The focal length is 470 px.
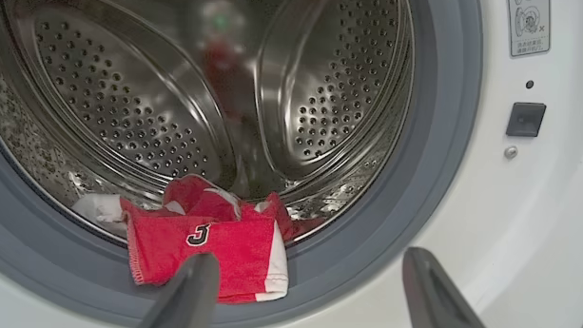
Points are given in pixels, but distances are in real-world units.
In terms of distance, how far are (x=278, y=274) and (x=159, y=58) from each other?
381 mm

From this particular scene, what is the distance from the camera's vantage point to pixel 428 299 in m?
0.084

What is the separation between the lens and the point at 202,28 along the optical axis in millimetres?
595

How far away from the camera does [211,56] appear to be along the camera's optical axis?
609 mm

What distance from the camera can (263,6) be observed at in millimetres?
587

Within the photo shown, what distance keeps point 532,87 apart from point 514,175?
58mm

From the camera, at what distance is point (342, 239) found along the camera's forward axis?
0.333 metres

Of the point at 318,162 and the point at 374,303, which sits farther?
the point at 318,162

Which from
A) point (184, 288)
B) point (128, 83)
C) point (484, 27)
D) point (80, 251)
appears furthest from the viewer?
point (128, 83)

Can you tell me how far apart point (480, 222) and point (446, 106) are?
93 millimetres

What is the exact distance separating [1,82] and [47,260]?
34.4cm

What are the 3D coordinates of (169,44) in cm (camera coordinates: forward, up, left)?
(60.1, 14.5, 14.7)

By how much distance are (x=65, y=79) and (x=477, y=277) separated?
544 millimetres

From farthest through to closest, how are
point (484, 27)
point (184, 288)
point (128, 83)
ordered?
point (128, 83) > point (484, 27) > point (184, 288)

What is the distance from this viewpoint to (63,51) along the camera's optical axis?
0.603 metres

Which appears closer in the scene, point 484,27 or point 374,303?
point 484,27

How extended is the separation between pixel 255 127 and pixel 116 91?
0.597 ft

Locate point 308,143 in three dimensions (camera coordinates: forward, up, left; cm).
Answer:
(66.0, 2.7, -2.5)

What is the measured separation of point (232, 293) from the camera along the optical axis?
12.73 inches

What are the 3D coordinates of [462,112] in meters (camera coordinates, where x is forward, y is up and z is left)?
(0.280, 0.031, -0.104)

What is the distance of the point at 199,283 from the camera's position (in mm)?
95

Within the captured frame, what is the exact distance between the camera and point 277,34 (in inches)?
23.70
